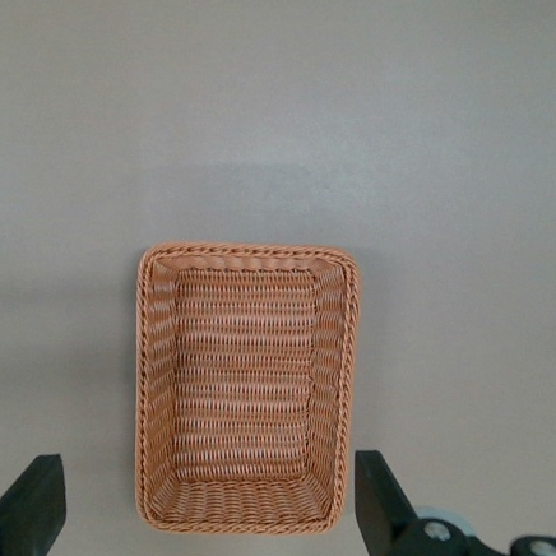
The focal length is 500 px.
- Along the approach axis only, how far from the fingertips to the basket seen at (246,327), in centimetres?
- about 43.6 cm
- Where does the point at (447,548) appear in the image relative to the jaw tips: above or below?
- below
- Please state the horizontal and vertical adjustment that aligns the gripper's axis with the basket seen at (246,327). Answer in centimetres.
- right by 2.0 cm / down by 4.7 cm
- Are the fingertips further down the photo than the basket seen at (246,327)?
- yes
